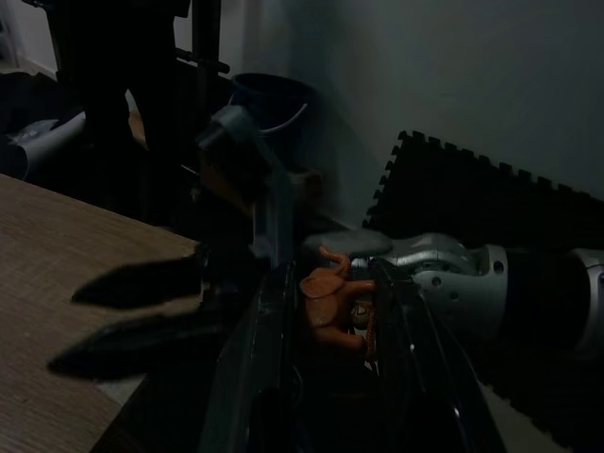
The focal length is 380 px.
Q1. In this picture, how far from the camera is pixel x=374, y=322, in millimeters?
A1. About 102 millimeters.

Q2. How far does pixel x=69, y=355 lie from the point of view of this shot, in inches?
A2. About 5.7 inches.

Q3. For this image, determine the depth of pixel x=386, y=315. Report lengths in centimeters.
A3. I'd estimate 9.0 centimeters.

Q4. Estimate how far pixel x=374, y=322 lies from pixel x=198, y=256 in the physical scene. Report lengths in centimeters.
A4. I'd say 13.2 centimeters.

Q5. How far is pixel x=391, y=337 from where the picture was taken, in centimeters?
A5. That's 8.2 centimeters.

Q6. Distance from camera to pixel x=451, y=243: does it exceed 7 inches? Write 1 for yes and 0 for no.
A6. 1

